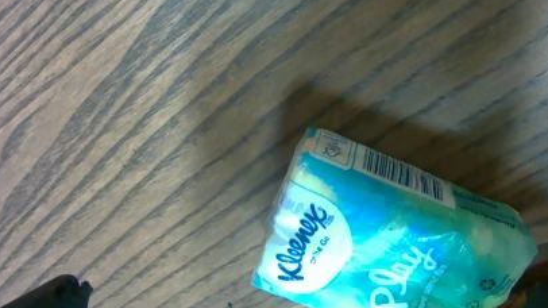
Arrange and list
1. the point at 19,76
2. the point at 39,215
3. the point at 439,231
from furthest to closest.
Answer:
the point at 39,215 > the point at 19,76 > the point at 439,231

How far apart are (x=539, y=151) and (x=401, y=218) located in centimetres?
5.1

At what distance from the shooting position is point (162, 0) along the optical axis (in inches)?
5.52

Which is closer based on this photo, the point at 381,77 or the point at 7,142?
the point at 381,77

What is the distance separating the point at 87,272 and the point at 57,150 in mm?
58

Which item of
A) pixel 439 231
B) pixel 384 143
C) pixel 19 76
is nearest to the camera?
pixel 439 231

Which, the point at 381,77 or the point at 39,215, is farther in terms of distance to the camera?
the point at 39,215

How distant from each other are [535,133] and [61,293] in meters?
0.133

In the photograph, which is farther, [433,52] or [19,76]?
[19,76]

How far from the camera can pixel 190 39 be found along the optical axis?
0.143m

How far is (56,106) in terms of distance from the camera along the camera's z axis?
16.7cm

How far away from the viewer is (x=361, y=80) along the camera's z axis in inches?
5.32

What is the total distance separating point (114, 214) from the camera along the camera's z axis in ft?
0.596

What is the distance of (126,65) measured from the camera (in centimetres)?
15.3

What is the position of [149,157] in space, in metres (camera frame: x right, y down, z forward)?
(-0.045, 0.001, 0.166)

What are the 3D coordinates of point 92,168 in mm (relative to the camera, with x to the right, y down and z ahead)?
(-69, 5, 175)

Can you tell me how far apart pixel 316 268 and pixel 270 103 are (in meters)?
0.055

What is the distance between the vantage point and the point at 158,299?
196 millimetres

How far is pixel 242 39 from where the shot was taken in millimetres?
139

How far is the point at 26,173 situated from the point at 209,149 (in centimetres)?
8.0

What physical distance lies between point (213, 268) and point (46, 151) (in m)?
0.079

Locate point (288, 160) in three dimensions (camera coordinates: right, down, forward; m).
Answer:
(0.005, 0.002, 0.153)

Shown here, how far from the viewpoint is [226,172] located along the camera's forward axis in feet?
0.528
